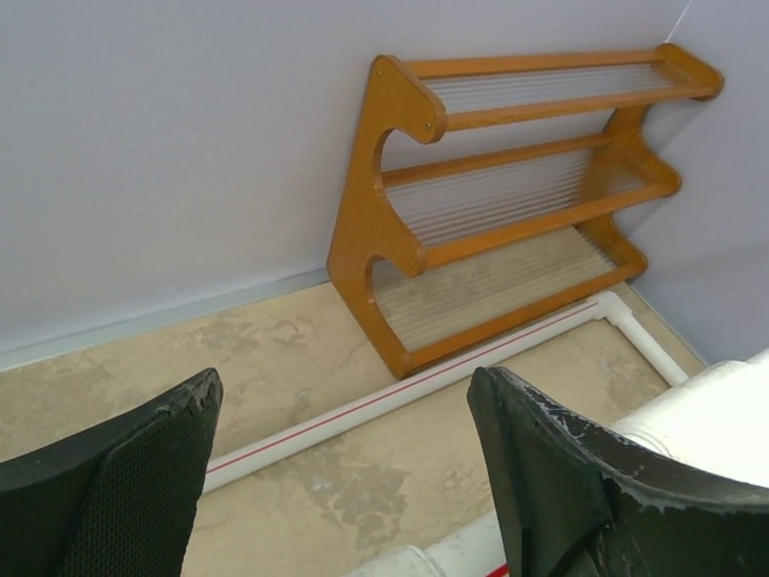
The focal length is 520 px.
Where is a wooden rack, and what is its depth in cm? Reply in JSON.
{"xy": [477, 239], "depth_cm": 56.0}
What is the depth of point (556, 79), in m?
0.60
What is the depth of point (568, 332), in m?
0.71
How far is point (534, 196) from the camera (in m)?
0.79
